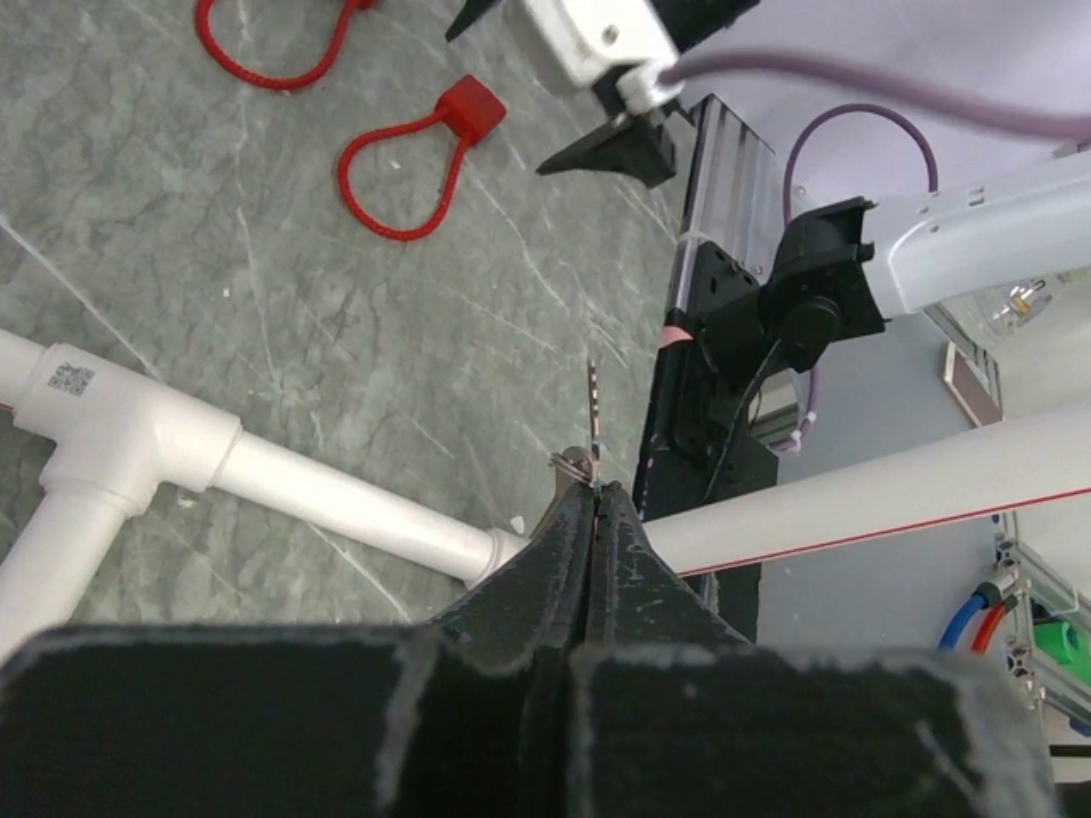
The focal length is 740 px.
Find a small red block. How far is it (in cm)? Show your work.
Location: (471, 109)
Opposite edges: (449, 89), (490, 130)
Size in the image = √((490 - 449)² + (130 - 89)²) = 58 px
Real size ≈ 3.4 cm
Depth = focal length · real size / size in the image = 740 · 3.4 / 58 = 43.4 cm
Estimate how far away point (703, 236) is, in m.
0.611
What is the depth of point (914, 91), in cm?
67.3
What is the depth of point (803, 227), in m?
0.482
